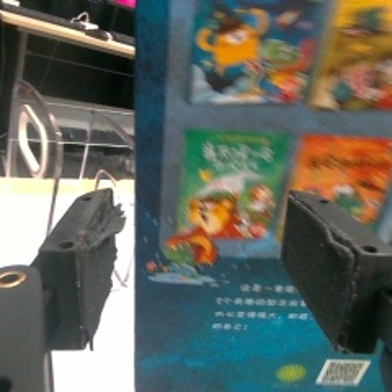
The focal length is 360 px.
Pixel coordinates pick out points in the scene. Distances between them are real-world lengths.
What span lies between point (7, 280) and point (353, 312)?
0.069 metres

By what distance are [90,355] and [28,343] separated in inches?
9.08

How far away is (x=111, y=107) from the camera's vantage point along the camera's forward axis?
6.667ft

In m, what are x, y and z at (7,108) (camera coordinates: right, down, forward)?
(-0.940, -0.436, 1.687)

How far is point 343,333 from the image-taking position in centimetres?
7.5

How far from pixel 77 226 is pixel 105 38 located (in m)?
1.543

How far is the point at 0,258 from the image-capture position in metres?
0.304

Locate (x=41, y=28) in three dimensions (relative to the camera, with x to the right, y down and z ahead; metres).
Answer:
(-0.573, -0.622, 1.265)

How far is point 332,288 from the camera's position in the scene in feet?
0.260

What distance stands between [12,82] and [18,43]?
0.188m

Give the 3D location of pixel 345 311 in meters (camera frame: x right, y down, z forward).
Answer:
(0.030, 0.023, 0.074)

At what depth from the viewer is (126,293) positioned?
0.322 m

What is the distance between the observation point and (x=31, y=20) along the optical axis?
1.290 m

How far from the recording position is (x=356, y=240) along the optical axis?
0.076 metres

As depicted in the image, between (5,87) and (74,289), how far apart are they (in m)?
1.873

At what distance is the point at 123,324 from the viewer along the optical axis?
0.289 m

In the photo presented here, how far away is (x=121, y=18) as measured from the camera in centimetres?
183.0
